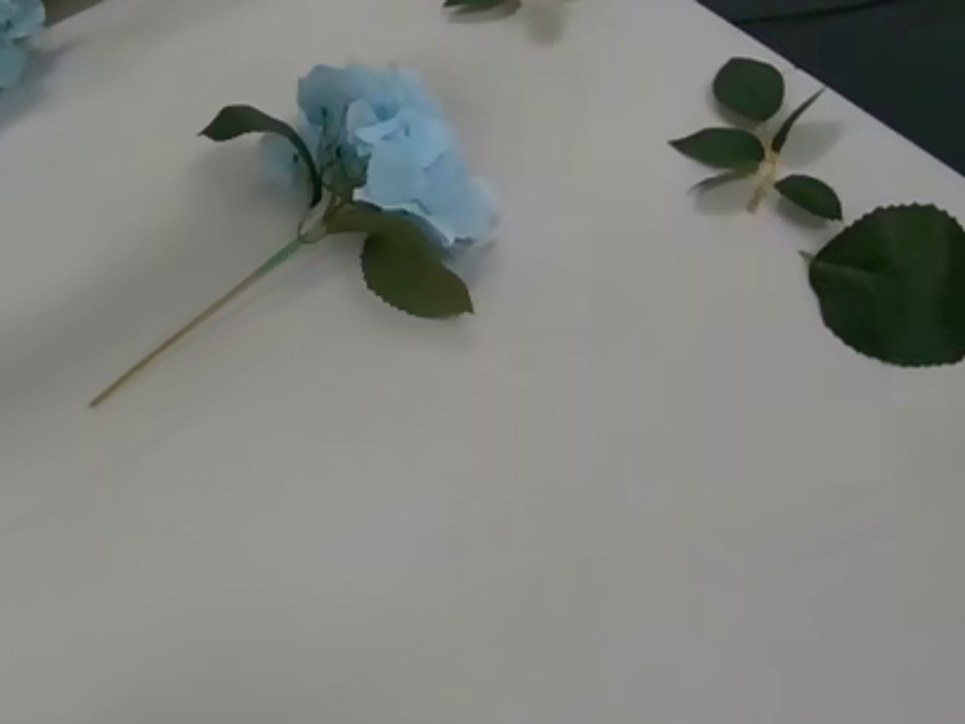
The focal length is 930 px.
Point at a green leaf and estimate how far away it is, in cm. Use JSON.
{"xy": [909, 285], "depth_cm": 50.3}
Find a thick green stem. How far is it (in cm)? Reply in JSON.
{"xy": [285, 251], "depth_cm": 60.4}
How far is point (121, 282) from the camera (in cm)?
61.1
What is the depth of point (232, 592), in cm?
47.7
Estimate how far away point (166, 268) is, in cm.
61.2
